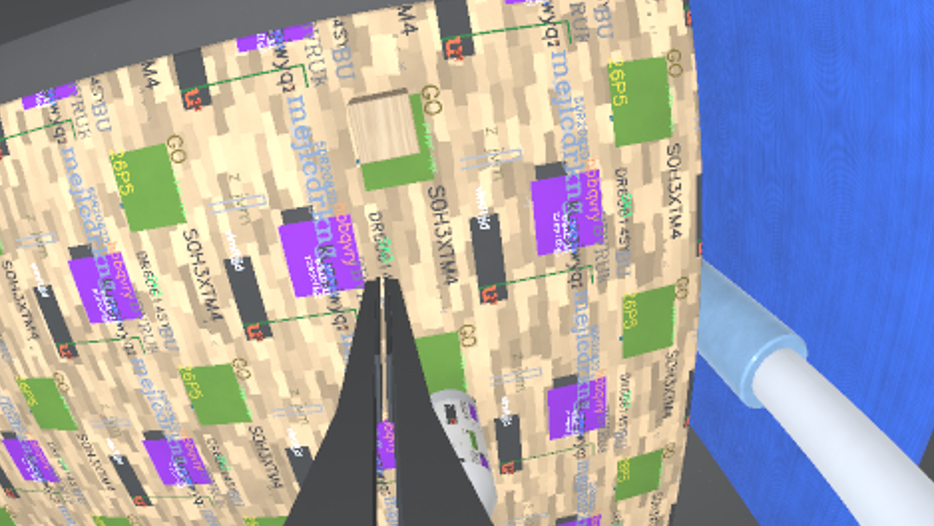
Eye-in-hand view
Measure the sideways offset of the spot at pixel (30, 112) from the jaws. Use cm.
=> Left 29.2cm.
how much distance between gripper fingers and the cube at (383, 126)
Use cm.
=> 25.6cm.
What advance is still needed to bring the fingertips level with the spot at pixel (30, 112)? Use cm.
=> 29.8cm.
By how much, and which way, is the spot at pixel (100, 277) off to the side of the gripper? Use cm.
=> Left 24.4cm.
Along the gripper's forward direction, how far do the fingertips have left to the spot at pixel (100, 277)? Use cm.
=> 30.0cm.
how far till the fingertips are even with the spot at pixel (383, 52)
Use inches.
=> 11.7in.
